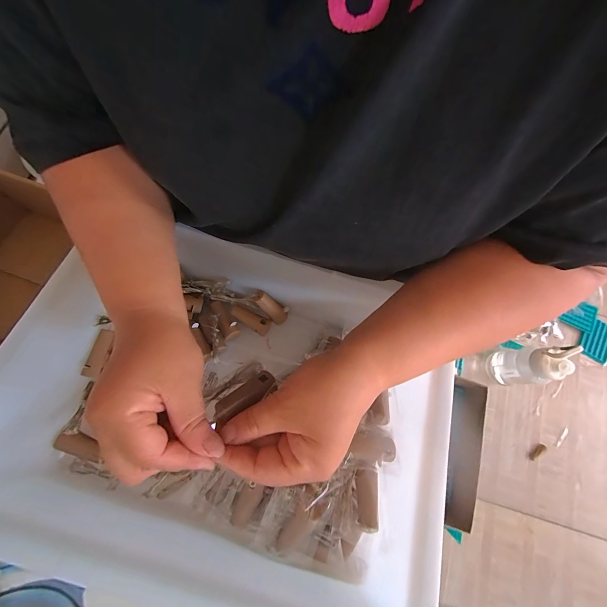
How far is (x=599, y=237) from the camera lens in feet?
0.664

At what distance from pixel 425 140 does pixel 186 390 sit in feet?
0.689

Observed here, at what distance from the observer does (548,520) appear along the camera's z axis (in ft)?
2.473

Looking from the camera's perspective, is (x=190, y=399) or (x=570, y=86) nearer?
(x=570, y=86)

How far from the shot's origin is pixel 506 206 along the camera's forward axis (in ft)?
0.646

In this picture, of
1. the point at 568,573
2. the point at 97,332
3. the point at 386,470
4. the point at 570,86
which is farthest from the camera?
the point at 568,573

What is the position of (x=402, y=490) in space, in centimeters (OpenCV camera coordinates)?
(8.6, 16.2, 26.1)

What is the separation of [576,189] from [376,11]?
14.9cm

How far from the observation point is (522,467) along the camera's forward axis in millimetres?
786

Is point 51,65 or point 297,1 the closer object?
point 297,1

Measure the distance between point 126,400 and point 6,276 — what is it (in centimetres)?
67.6

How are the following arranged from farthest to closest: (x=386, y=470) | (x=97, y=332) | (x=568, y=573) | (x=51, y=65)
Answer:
(x=568, y=573), (x=97, y=332), (x=386, y=470), (x=51, y=65)

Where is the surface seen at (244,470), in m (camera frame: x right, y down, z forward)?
(-0.038, 0.109, 0.196)

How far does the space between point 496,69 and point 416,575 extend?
31.6 cm

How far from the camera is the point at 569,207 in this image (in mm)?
189

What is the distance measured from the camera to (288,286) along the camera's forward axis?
0.357 meters

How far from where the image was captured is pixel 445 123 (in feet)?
0.517

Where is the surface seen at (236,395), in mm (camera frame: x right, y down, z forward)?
(-53, 73, 238)

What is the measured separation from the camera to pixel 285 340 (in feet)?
1.257

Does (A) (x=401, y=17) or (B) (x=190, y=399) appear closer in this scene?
(A) (x=401, y=17)

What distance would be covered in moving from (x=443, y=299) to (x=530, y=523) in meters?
0.893

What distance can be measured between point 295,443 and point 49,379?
0.800 ft

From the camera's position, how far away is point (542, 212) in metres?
0.198
